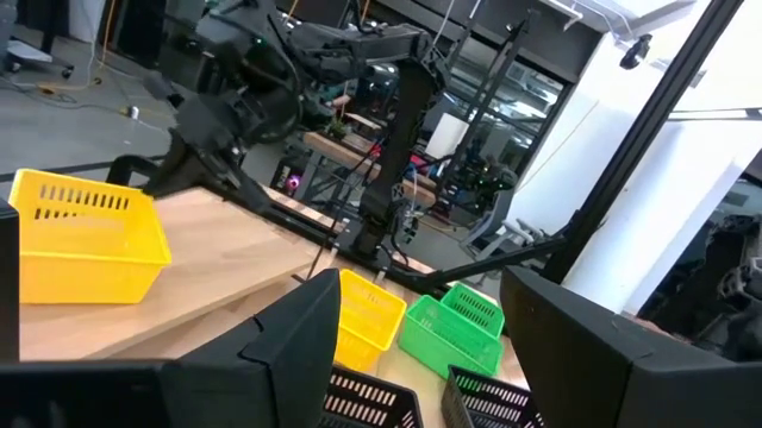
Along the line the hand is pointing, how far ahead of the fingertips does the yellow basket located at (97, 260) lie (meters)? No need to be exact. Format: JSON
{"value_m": 0.18}
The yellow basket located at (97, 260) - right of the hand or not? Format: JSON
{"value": false}
